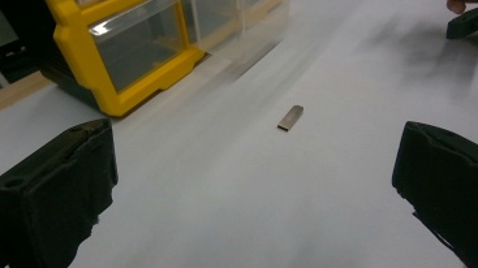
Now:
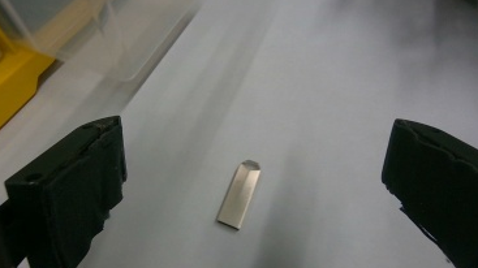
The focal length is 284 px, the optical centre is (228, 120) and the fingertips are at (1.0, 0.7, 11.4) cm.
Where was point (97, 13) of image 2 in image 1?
[238, 29]
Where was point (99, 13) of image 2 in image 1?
[239, 28]
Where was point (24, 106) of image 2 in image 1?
[185, 75]
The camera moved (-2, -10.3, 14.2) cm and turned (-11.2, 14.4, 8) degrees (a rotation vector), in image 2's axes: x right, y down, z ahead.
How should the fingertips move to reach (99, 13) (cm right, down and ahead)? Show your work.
Match in image 1: (239, 28)
Lens distortion: small
With the camera's turn undone = (239, 28) rotated by (11.2, -14.4, -8) degrees = (145, -38)
Parallax in y = -38 - 13 = -51 px
Pixels from centre = -38 - 120 = -158 px
Depth = (focal length · move down - pixels from centre · move ahead) / parallax = (284 · (-10.3) - (-158) · 14.2) / (-51) = (-2925.2 - (-2243.6)) / (-51) = -681.6 / (-51) = 13.4 cm
Right of the camera = (x - centre x) · depth / focal length = (99 - 228) · 13.4 / 284 = -6.1 cm
Down from the camera = (y - centre y) · depth / focal length = (13 - 120) · 13.4 / 284 = -5.0 cm
From the fingertips = (right, down, depth) - fingertips = (-6.1, -5.0, 13.4) - (1.0, 0.7, 11.4) = (-7.1, -5.7, 2.0) cm
Between the fingers? no
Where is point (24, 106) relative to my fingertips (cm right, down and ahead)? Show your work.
Match in image 1: (185, 75)
Lens distortion: small
With the camera's turn undone = (185, 75) rotated by (11.2, -14.4, -8) degrees = (92, 22)
Parallax in y = 22 - 106 = -84 px
Pixels from centre = 22 - 120 = -98 px
Depth = (focal length · move down - pixels from centre · move ahead) / parallax = (284 · (-10.3) - (-98) · 14.2) / (-84) = (-2925.2 - (-1391.6)) / (-84) = -1533.6 / (-84) = 18.3 cm
Right of the camera ≈ -13.3 cm
Down from the camera ≈ -0.9 cm
From the fingertips = (right, down, depth) - fingertips = (-13.3, -0.9, 18.3) - (1.0, 0.7, 11.4) = (-14.3, -1.6, 6.9) cm
Between the fingers? no
